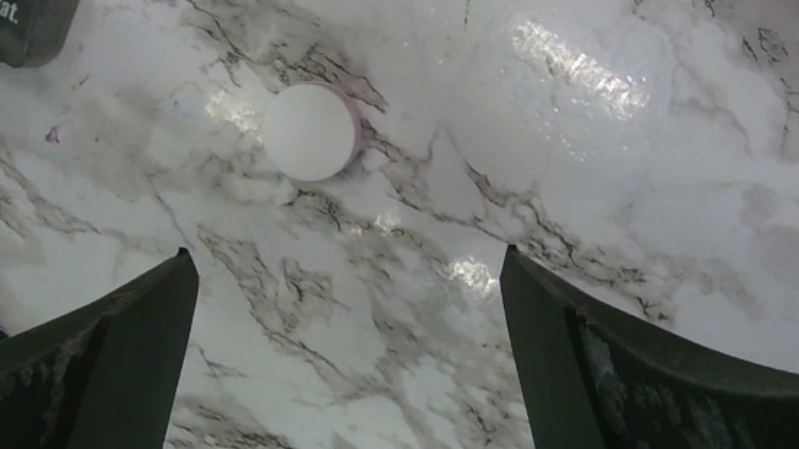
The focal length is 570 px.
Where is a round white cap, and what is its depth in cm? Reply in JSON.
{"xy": [310, 120], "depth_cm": 22.3}
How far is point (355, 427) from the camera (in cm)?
26.3
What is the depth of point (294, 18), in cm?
22.6
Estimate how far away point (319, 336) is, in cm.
25.6
